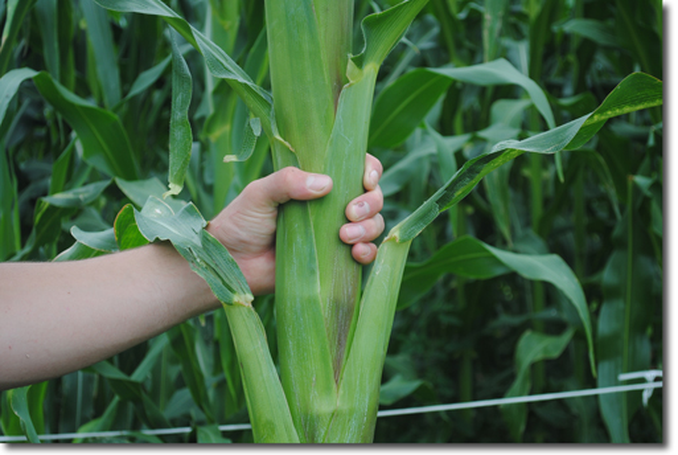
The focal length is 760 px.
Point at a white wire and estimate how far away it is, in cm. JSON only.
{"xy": [520, 398], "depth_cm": 78.3}
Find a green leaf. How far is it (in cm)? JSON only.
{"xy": [537, 144], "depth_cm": 55.8}
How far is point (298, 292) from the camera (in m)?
0.564
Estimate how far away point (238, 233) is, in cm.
67.8
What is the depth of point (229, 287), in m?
0.566
